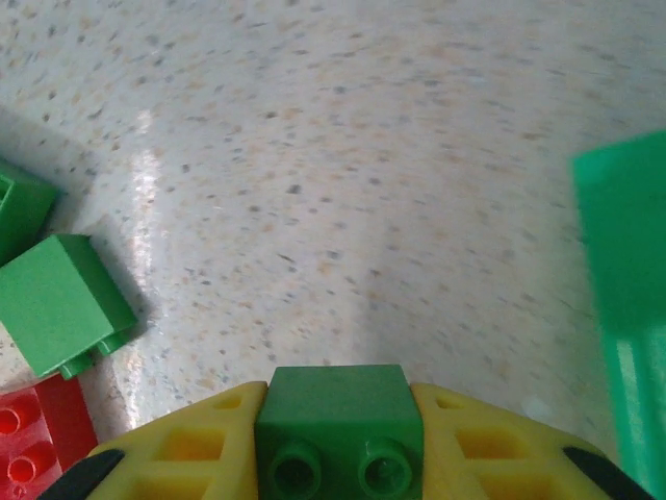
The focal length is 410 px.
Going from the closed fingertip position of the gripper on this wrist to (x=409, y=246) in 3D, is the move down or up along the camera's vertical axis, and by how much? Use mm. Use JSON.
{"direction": "up", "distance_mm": 37}

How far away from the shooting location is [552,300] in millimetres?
145

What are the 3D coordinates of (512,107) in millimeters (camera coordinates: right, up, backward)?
(63, 52, -144)

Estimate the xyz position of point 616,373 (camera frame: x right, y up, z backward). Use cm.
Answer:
(8.3, -3.5, -11.8)

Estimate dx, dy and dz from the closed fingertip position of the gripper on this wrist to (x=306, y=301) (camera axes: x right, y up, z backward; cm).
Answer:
(-1.1, 1.8, -5.4)

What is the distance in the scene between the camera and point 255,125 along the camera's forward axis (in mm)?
145

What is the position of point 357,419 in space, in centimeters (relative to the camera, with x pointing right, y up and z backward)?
(0.4, -3.1, -7.7)

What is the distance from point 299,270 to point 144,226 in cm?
5.8

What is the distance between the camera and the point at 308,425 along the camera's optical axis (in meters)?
0.076

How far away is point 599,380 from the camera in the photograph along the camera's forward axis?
0.145 meters

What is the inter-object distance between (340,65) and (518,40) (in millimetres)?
64

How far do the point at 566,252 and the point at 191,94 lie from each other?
0.478 ft

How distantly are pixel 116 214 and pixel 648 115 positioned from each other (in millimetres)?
194

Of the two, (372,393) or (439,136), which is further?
(439,136)

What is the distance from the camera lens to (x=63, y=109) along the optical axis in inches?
5.76

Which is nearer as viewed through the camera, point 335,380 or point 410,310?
point 335,380

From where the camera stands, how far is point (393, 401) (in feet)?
0.273

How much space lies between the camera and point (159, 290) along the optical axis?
0.483 feet

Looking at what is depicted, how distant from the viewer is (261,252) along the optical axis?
0.146 m

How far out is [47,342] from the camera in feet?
0.436

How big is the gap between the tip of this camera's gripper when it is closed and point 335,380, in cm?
0.6

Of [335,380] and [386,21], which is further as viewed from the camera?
[386,21]

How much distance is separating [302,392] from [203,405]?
0.068 feet

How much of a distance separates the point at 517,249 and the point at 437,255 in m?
0.029

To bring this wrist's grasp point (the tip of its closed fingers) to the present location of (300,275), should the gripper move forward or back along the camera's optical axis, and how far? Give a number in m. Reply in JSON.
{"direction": "forward", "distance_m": 0.053}
